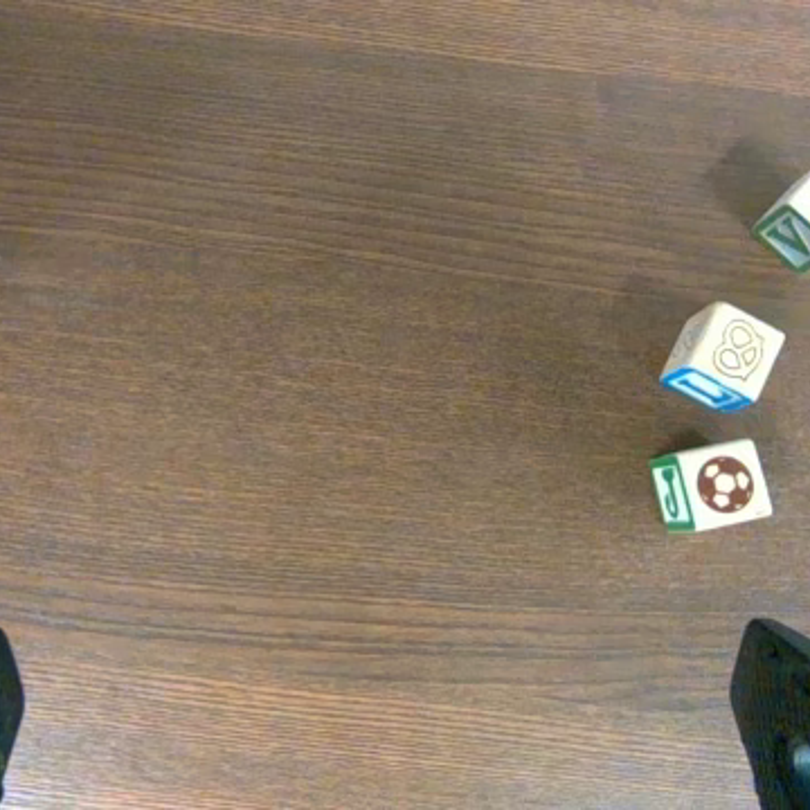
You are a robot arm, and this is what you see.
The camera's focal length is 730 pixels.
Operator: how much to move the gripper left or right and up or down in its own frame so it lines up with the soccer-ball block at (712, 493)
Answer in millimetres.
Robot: 124 mm to the right, 77 mm down.
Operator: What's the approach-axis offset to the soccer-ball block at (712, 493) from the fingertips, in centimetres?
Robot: 16.0 cm.
